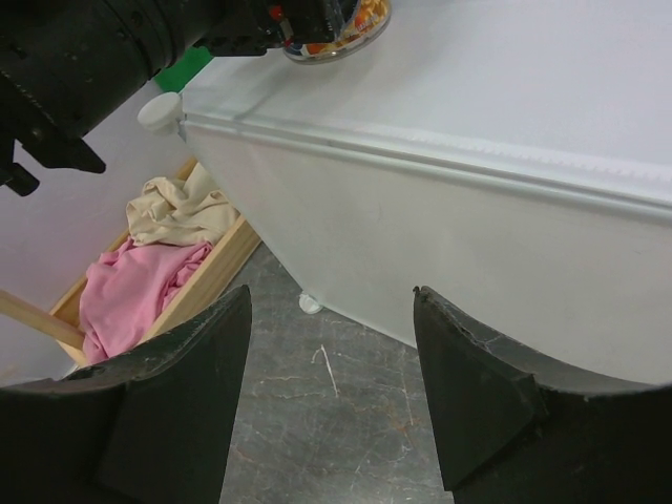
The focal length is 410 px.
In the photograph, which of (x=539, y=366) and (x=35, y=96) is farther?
(x=35, y=96)

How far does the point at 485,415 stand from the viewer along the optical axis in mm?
79

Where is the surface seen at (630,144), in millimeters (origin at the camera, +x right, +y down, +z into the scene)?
(112, -42, 155)

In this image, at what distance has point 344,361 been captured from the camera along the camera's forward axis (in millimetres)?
482

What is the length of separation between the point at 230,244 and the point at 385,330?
271 millimetres

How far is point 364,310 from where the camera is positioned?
1.451ft

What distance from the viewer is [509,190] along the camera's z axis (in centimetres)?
17.2

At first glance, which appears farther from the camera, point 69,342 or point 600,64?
point 69,342

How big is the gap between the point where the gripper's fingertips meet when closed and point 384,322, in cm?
30.2

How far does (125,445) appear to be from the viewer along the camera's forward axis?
6.1cm

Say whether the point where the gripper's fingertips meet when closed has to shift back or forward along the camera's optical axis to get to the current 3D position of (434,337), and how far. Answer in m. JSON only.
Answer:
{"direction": "back", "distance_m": 0.031}

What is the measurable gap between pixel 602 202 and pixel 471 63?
4.40 inches

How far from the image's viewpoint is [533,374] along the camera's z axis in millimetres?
73

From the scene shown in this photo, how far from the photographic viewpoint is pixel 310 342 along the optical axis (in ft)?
1.683

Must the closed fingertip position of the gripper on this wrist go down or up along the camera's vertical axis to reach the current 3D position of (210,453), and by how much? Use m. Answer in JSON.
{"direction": "down", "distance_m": 0.032}

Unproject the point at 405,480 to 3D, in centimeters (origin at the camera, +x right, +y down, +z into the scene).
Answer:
(6.7, 21.8, 39.1)

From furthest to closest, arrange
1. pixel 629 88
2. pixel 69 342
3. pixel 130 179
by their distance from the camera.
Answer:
pixel 130 179, pixel 69 342, pixel 629 88

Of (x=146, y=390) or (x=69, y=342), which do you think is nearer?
(x=146, y=390)

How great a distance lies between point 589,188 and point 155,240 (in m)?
0.617

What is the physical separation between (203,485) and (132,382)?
0.145ft

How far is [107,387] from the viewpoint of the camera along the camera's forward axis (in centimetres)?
6.0

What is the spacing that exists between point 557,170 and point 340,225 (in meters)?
0.158

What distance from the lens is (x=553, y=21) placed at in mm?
218

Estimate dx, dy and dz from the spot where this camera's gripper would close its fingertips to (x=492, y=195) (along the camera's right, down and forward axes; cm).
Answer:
(7.1, -4.2, 3.1)

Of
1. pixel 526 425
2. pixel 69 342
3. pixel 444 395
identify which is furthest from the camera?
pixel 69 342

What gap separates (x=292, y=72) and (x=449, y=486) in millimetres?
263

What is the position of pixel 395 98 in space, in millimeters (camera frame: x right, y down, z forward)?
(33, -85, 225)
